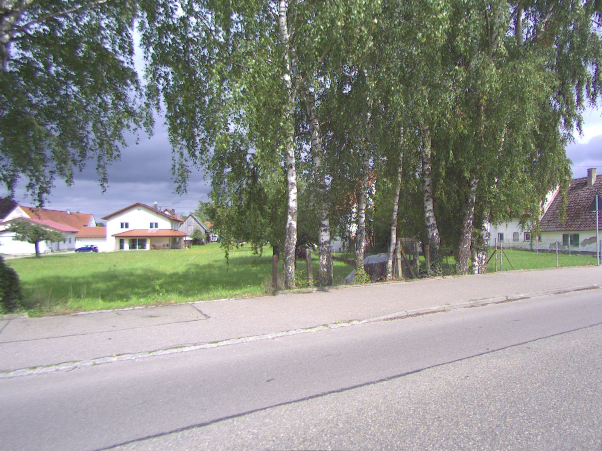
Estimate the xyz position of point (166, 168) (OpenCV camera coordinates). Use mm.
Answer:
(-3611, -1461, 10102)

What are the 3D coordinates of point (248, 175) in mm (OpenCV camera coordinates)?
(-1920, -1756, 13628)

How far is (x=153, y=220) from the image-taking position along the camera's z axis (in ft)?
237

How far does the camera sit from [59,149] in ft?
23.9

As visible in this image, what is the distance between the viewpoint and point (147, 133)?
32.6 feet

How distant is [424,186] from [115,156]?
843 centimetres

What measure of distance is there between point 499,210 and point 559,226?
93.4 ft

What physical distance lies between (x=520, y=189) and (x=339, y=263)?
16.4 metres

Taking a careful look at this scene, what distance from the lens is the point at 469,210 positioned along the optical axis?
1155cm

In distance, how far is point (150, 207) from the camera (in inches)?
2833

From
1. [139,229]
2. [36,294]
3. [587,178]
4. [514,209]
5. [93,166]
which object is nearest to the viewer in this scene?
[36,294]

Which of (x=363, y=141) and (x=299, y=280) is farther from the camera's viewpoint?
(x=299, y=280)

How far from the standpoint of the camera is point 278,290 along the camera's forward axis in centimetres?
841

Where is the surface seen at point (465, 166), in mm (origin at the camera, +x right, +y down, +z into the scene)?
(5048, -1730, 11153)

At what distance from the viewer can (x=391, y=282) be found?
31.7 feet

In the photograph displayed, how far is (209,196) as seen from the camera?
12988 mm

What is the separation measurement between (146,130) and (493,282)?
9858 millimetres

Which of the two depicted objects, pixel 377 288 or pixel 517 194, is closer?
pixel 377 288

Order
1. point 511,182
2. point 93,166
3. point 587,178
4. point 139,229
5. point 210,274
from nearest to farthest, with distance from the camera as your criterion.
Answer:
point 93,166 → point 511,182 → point 210,274 → point 587,178 → point 139,229

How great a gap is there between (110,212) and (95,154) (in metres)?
68.0

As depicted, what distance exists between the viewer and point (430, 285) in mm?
8955

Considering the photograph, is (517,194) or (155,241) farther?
(155,241)

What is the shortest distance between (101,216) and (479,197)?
71.9 m
